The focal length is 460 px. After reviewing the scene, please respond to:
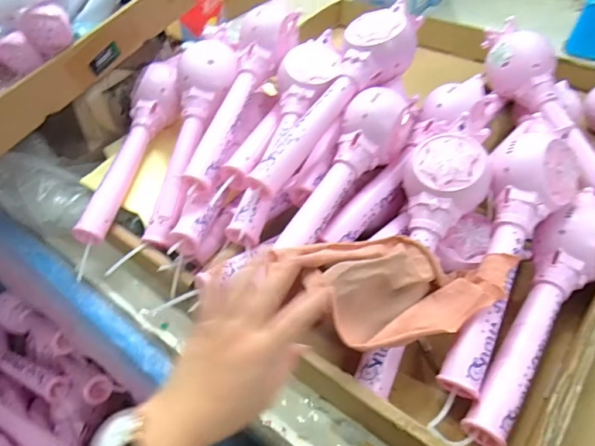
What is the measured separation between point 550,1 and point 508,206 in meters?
0.843

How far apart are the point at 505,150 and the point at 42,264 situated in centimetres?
55.3

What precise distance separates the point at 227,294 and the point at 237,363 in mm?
54

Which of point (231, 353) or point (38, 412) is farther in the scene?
point (38, 412)

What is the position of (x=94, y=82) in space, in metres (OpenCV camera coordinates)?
(-0.266, -0.184, 0.591)

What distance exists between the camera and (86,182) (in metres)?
0.588

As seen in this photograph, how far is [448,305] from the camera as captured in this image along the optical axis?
444mm

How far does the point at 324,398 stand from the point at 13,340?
0.676 m

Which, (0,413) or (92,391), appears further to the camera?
(0,413)

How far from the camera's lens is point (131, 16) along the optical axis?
0.597 metres

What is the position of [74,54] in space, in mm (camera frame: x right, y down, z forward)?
(-270, -204, 547)

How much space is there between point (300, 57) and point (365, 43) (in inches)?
3.63

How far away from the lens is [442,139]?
493 millimetres

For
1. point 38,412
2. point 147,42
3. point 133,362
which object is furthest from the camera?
point 38,412

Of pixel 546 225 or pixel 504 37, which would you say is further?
pixel 504 37

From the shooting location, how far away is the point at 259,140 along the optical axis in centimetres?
55.9

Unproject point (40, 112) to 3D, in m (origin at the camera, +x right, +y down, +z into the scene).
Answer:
(-0.311, -0.134, 0.545)

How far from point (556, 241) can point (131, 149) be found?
51.5 centimetres

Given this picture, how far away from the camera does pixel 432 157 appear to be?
484 millimetres

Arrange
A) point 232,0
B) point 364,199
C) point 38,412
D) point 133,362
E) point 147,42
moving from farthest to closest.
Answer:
point 232,0, point 38,412, point 147,42, point 364,199, point 133,362

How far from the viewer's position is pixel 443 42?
99.5cm

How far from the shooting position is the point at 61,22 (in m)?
0.521

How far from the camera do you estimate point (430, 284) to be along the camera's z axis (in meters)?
0.467
